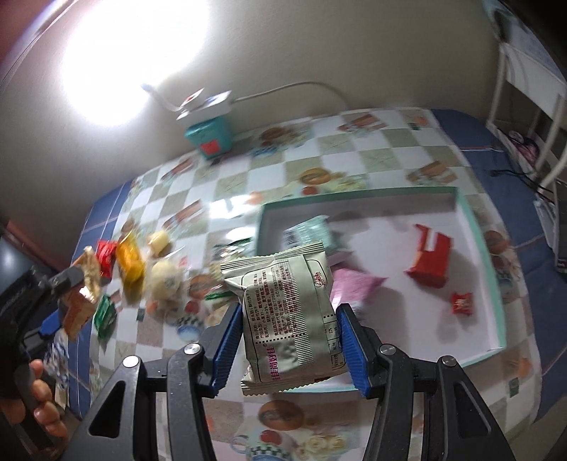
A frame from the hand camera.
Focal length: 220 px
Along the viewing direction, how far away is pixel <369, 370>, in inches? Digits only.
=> 2.5
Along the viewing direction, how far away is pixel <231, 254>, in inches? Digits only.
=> 10.8
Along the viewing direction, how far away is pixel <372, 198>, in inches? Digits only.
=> 10.6
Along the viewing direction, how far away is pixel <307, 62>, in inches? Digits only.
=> 12.2
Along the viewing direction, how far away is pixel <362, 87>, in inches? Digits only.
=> 13.8
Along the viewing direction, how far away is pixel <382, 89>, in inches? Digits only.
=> 13.8
